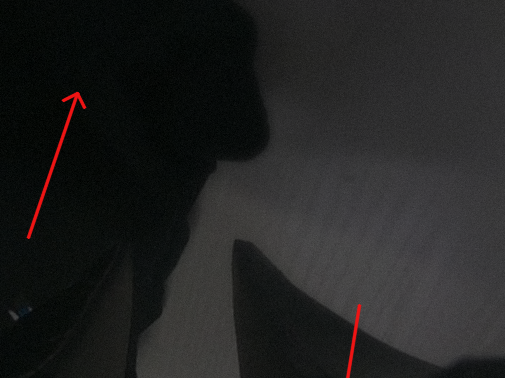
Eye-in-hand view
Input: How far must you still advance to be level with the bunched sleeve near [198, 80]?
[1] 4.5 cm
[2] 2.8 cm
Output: [2] 2.8 cm
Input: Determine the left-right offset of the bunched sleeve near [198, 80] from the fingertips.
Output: Right by 0.4 cm.
